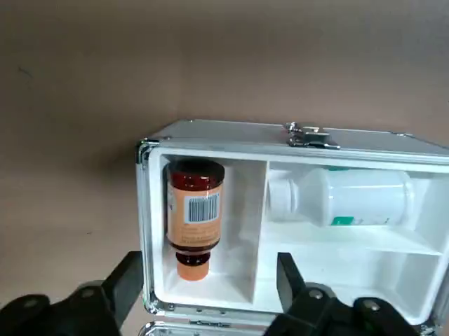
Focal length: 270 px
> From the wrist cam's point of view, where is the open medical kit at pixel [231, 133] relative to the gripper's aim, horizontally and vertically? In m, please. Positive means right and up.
(0.011, 0.073)
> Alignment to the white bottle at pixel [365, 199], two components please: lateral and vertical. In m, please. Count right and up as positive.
(0.106, 0.026)
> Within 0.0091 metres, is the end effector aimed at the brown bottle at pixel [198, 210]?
no
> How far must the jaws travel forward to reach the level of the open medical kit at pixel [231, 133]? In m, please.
0.082
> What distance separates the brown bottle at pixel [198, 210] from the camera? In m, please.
0.199
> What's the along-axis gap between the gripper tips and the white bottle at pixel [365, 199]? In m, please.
0.040
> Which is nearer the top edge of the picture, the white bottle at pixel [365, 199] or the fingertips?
the white bottle at pixel [365, 199]
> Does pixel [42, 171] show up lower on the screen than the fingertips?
no
